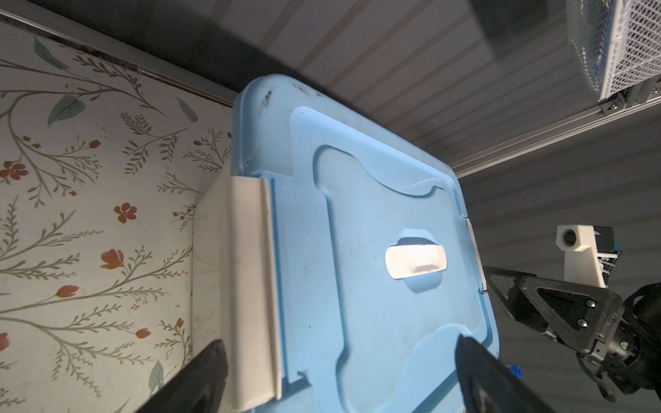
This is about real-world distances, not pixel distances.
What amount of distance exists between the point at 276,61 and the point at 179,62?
0.395 feet

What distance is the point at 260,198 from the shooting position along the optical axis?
13.3 cm

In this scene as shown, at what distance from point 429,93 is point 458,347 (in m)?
0.44

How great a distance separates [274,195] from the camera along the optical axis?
13.7 cm

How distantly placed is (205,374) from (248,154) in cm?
9.3

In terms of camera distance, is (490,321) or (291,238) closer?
(291,238)

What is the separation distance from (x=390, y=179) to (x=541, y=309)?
0.819ft

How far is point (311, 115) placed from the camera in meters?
0.17

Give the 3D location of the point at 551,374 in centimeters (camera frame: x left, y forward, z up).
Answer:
(-52.3, 56.9, -37.2)

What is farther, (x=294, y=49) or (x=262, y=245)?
(x=294, y=49)

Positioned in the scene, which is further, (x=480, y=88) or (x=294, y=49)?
(x=480, y=88)

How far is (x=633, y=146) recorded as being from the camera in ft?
1.68

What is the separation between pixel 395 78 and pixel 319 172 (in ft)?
1.01

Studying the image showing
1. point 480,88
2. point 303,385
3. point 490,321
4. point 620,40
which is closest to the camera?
point 303,385

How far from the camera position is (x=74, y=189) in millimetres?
220

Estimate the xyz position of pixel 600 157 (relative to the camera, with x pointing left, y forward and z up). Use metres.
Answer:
(-0.616, 0.547, 0.106)

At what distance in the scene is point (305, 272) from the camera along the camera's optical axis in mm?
139

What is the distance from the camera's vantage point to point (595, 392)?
51.3cm

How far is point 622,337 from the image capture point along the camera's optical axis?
0.27 m

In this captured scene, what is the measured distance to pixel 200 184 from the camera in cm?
29.1

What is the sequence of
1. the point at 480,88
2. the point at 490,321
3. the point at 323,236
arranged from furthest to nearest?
the point at 480,88 > the point at 490,321 > the point at 323,236

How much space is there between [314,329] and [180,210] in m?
0.21

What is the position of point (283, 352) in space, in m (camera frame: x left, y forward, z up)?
(0.022, 0.119, -0.064)
